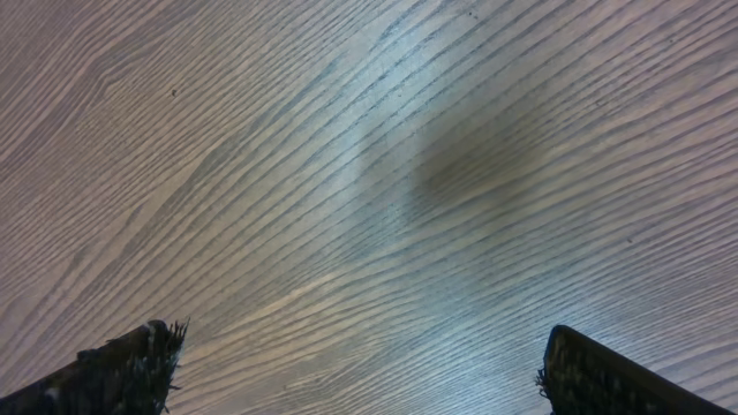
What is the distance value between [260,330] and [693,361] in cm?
30.6

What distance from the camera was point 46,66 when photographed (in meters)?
0.278

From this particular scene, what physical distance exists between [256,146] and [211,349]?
178 mm

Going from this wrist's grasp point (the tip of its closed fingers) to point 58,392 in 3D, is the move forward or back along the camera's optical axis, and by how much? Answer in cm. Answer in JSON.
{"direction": "back", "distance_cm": 3.6}

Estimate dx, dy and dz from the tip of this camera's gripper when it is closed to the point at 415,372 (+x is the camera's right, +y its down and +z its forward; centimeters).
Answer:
(3.8, 9.3, 18.9)

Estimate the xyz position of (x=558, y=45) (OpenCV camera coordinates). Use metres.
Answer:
(0.112, -0.093, 0.216)

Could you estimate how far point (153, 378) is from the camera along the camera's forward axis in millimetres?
84

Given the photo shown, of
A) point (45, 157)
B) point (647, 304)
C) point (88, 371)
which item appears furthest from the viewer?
point (45, 157)

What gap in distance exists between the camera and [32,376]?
359mm

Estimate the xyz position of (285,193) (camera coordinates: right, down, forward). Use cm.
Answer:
(-5.8, -0.9, 26.8)

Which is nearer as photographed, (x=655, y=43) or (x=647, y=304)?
(x=655, y=43)

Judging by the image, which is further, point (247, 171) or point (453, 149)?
point (247, 171)

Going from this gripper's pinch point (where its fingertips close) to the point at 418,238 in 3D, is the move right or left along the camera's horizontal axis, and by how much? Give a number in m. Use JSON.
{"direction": "right", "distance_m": 0.036}

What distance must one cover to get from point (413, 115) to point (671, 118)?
0.149m

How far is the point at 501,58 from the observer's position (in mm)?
223

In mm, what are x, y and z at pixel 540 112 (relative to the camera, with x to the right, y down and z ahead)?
(106, -56, 226)

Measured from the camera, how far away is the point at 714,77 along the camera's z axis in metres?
0.206

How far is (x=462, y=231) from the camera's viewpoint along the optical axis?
252 millimetres

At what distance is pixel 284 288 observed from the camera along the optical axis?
0.287m

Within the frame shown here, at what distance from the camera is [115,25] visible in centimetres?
26.1

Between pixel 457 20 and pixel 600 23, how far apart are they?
0.079 metres

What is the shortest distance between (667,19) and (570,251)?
0.142 m

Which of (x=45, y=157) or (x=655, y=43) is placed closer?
(x=655, y=43)

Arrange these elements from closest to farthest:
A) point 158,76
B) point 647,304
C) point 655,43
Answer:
point 655,43 → point 647,304 → point 158,76

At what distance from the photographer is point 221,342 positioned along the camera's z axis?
31.0cm

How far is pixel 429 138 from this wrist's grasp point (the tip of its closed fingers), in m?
0.171

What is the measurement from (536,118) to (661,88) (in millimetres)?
68
